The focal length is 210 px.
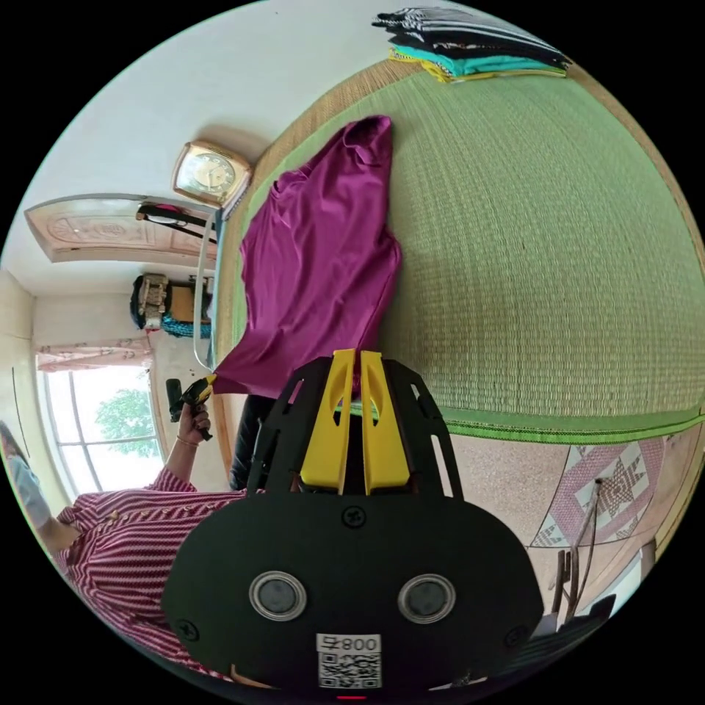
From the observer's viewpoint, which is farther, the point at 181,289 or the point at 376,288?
the point at 181,289

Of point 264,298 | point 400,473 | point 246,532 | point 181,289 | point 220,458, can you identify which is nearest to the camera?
point 246,532

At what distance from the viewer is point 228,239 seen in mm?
792

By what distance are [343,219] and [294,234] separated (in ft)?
0.429

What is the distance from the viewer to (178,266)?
1397 millimetres

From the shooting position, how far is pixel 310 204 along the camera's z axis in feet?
1.144

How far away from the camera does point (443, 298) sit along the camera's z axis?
0.223 metres

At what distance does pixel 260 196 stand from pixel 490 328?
82.8 cm

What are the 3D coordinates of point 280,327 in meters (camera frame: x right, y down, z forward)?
(-0.143, -0.064, 0.403)

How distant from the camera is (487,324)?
0.193 m

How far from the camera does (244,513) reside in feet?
0.139

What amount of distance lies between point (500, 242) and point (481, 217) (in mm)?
40

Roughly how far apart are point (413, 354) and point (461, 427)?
0.350ft

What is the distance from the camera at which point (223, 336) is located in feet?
2.540

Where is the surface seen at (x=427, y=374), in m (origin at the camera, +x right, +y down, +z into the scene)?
(0.093, 0.019, 0.240)

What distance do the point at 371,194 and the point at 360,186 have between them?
3.5cm

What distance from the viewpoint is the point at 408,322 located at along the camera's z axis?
0.254 meters

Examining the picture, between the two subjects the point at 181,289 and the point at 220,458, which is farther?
the point at 220,458

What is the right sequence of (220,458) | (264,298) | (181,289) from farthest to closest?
(220,458)
(181,289)
(264,298)

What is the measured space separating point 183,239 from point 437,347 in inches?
73.88

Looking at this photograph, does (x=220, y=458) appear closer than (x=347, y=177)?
No

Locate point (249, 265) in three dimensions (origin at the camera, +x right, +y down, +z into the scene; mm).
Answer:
(-306, -281, 545)

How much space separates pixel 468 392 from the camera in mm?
207
